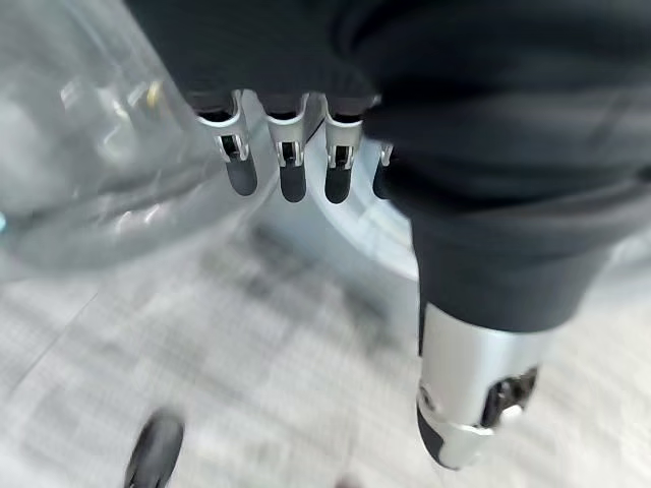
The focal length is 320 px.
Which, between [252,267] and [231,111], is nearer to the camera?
[231,111]

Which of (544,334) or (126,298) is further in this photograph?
(126,298)

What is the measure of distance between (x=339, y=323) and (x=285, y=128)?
0.570 metres

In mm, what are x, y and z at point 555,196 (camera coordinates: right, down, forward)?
(38, -11, 54)

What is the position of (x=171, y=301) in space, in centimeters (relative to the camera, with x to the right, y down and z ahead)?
(-30.1, 7.4, 59.6)

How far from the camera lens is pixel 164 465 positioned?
518mm

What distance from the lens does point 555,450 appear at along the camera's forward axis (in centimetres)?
74.8

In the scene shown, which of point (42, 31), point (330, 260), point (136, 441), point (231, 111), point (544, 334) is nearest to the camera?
point (544, 334)

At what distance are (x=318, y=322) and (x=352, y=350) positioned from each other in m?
0.092

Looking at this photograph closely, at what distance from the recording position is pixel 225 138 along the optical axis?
0.160m

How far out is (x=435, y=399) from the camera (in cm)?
7.3

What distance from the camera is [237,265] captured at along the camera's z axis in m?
0.650

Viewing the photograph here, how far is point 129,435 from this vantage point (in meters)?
0.516

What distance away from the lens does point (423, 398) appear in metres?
0.081

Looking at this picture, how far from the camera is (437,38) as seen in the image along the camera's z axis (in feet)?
0.163

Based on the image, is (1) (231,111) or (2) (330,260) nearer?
(1) (231,111)

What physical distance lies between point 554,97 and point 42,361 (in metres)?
0.709

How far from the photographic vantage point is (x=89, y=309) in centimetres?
55.4

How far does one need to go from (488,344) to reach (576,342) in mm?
1044

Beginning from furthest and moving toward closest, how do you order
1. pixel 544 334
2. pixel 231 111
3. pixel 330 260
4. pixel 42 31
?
pixel 330 260 > pixel 42 31 > pixel 231 111 > pixel 544 334

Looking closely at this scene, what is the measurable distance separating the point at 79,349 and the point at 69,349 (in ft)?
0.048

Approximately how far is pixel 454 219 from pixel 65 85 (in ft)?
1.152

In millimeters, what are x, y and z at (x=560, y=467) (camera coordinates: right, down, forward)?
(537, 482, 740)
